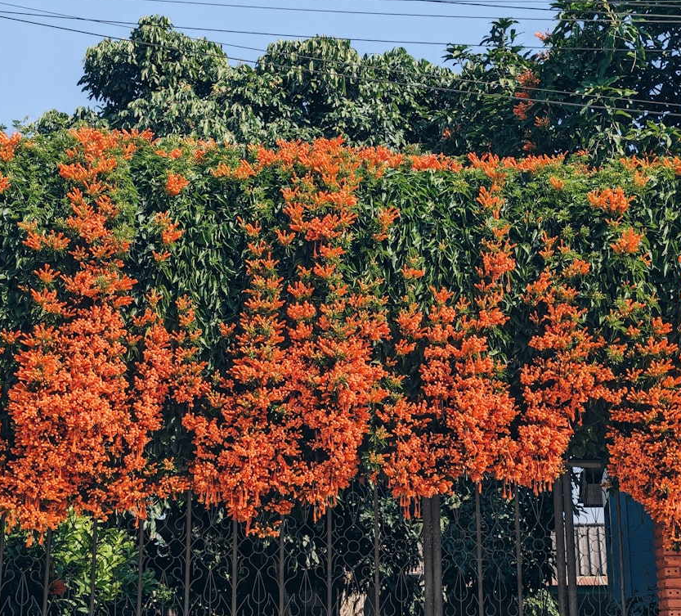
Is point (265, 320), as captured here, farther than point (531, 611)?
No

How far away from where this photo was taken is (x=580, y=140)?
11.2 metres

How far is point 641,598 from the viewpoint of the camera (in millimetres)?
8054

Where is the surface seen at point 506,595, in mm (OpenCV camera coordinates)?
(1437, 2485, 8560)

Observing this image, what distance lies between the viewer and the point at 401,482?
704 cm

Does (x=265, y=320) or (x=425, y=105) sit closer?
(x=265, y=320)

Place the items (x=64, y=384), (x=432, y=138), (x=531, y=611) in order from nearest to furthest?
(x=64, y=384) < (x=531, y=611) < (x=432, y=138)

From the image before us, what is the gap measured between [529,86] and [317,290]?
596 cm

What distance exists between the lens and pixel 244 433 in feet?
22.8

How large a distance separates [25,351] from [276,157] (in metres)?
2.37

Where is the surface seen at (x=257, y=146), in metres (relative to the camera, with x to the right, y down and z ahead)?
(-0.65, -1.27, 7.77)

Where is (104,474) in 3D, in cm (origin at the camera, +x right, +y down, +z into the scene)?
(-167, 118, 694)

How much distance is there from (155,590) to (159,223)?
3369 mm

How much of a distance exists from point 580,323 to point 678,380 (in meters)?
0.79

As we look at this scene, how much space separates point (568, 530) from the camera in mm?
8058

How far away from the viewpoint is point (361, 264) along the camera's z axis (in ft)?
24.3

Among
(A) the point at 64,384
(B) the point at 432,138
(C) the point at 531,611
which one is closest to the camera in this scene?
(A) the point at 64,384

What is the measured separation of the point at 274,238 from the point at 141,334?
47.9 inches

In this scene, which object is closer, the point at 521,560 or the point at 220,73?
the point at 521,560

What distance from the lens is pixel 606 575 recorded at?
8075mm

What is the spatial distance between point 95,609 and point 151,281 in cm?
280

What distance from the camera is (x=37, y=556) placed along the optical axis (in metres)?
8.55

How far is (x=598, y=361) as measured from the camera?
7.35 meters
